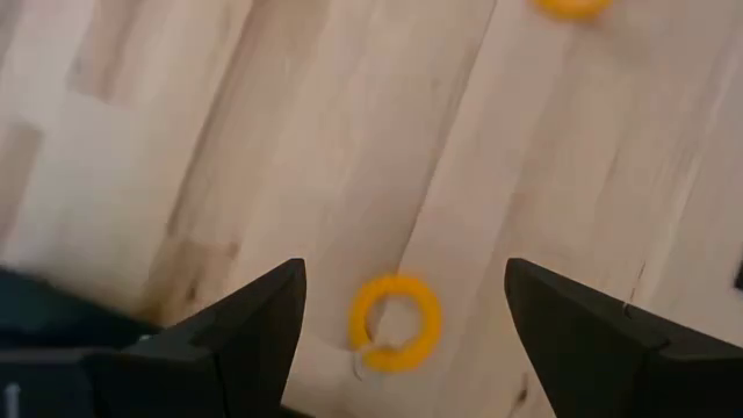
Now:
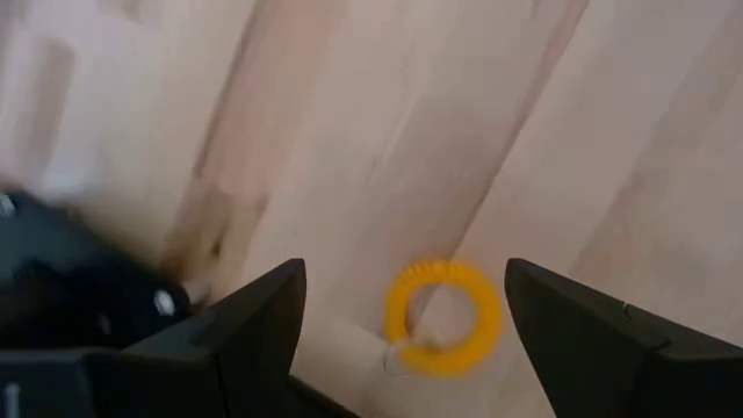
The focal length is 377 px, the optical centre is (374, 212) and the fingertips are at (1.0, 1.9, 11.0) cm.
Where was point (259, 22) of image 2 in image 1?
[225, 98]
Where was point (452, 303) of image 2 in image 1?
[401, 309]
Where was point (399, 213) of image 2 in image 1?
[352, 242]
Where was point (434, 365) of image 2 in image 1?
[394, 361]
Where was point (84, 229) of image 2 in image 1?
[56, 288]
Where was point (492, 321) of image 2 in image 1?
[434, 319]
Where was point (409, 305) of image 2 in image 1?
[368, 314]
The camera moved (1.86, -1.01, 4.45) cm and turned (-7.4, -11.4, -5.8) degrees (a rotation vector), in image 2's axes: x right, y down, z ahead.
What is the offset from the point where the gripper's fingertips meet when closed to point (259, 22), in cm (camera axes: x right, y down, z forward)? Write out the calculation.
Match in image 1: (225, 98)
Lens distortion: small
Corrected for the turn = (225, 98) rotated by (7.4, 11.4, 5.8) degrees = (316, 39)
Parallax in x = 316 - 259 = 57 px
Pixels from centre = 316 - 374 = -58 px
Depth = (focal length · move right - pixels from centre · move ahead) / parallax = (377 · 1.86 - (-58) · 4.45) / 57 = (701.22 - (-258.1)) / 57 = 959.32 / 57 = 16.8 cm
Right of the camera = (x - centre x) · depth / focal length = (259 - 374) · 16.8 / 377 = -5.1 cm
Down from the camera = (y - centre y) · depth / focal length = (22 - 212) · 16.8 / 377 = -8.5 cm
Offset = (right, down, depth) - fingertips = (-5.1, -8.5, 16.8) - (1.0, 1.9, 11.0) = (-6.1, -10.4, 5.8) cm
Between the fingers? no
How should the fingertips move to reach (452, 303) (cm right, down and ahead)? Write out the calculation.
Match in image 1: (401, 309)
Lens distortion: small
Corrected for the turn = (401, 309) rotated by (7.4, 11.4, 5.8) degrees = (469, 267)
Parallax in y = 267 - 303 = -36 px
Pixels from centre = 267 - 212 = 55 px
Depth = (focal length · move down - pixels from centre · move ahead) / parallax = (377 · (-1.01) - 55 · 4.45) / (-36) = (-380.77 - 244.75) / (-36) = -625.52 / (-36) = 17.4 cm
Right of the camera = (x - centre x) · depth / focal length = (452 - 374) · 17.4 / 377 = 3.6 cm
Down from the camera = (y - centre y) · depth / focal length = (303 - 212) · 17.4 / 377 = 4.2 cm
Offset = (right, down, depth) - fingertips = (3.6, 4.2, 17.4) - (1.0, 1.9, 11.0) = (2.6, 2.3, 6.4) cm
Between the fingers? no
